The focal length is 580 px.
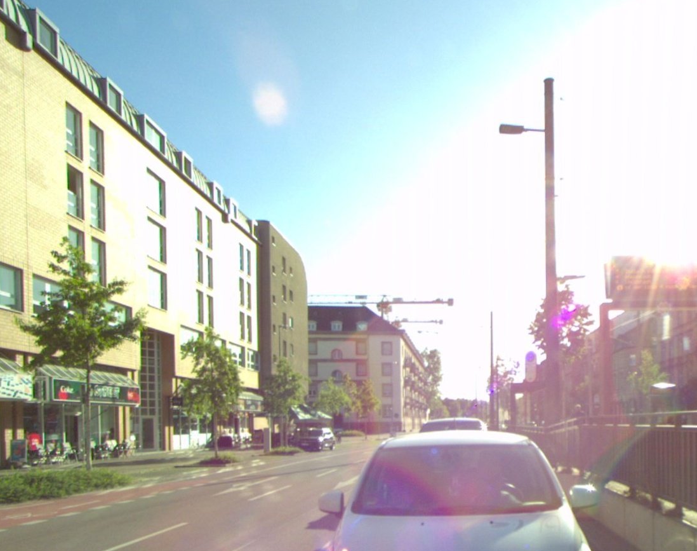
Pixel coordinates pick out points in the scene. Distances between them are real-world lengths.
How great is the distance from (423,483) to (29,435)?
1042 inches

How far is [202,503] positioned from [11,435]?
1546 centimetres

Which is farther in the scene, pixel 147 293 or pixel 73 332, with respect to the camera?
pixel 147 293

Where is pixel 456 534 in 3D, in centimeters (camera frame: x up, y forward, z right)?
(-153, 318, 65)

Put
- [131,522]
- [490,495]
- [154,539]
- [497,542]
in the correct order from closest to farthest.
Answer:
[497,542], [490,495], [154,539], [131,522]

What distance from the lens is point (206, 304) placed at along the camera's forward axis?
4315 centimetres

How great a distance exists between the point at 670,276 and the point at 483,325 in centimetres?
3602

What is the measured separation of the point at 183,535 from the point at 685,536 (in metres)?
7.82

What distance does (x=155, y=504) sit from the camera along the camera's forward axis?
14.0 m

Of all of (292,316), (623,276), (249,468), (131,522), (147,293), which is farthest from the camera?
(292,316)

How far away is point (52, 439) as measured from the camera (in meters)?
28.0

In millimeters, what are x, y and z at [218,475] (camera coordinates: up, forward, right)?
(-7622, 22238, -4829)

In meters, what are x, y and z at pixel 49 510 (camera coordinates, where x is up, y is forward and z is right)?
(-5.51, 14.05, -6.82)

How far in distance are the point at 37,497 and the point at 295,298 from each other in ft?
154

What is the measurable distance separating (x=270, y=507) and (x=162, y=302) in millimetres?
30855

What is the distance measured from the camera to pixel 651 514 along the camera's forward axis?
4.90m

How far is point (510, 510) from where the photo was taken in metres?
4.12

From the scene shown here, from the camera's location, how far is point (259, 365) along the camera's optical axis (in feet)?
175

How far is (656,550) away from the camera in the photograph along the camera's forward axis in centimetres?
452

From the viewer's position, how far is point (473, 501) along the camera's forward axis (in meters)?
5.11

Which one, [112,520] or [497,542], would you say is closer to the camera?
[497,542]

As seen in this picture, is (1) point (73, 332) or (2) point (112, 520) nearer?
(2) point (112, 520)

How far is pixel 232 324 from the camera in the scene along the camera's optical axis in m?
47.2
